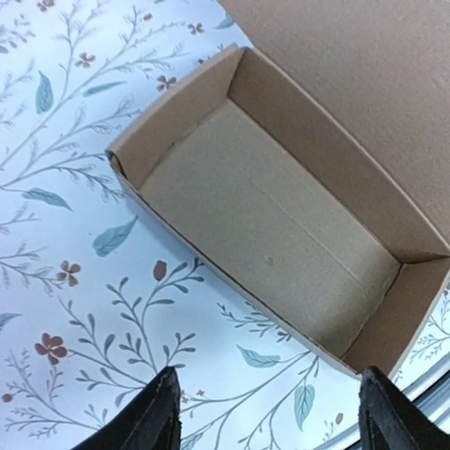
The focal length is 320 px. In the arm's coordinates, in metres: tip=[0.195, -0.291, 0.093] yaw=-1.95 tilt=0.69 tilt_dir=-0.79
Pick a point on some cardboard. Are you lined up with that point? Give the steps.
Cardboard: pixel (426, 80)
Going straight down, the gripper lands at: (222, 337)
Gap right in the image ≈ 0.072 m
Gap up in the image ≈ 0.122 m
Image right, in the arm's axes = (cos(yaw), sin(yaw)) = (cos(-1.95), sin(-1.95)) = (-0.370, -0.929)
Image up, in the arm's axes = (-sin(yaw), cos(yaw)) = (0.929, -0.370)
Move = gap right × image right + gap up × image up = 0.072 × (-0.370, -0.929) + 0.122 × (0.929, -0.370) = (0.087, -0.112) m
New position = tip + move = (0.195, -0.291) + (0.087, -0.112) = (0.282, -0.403) m
Distance to move = √(0.087² + (-0.112)²) = 0.142 m
Lined up (within 0.02 m)? 0.142 ≥ 0.02, so no
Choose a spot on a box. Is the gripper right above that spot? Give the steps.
Box: pixel (250, 172)
Going straight down, the gripper lands at: (222, 337)
Gap right in the image ≈ 0.015 m
Gap up in the image ≈ 0.100 m
Image right, in the arm's axes = (cos(yaw), sin(yaw)) = (cos(-1.95), sin(-1.95)) = (-0.370, -0.929)
Image up, in the arm's axes = (-sin(yaw), cos(yaw)) = (0.929, -0.370)
Move = gap right × image right + gap up × image up = 0.015 × (-0.370, -0.929) + 0.100 × (0.929, -0.370) = (0.087, -0.051) m
New position = tip + move = (0.195, -0.291) + (0.087, -0.051) = (0.282, -0.342) m
Distance to move = √(0.087² + (-0.051)²) = 0.101 m
Lined up (within 0.02 m)? 0.101 ≥ 0.02, so no
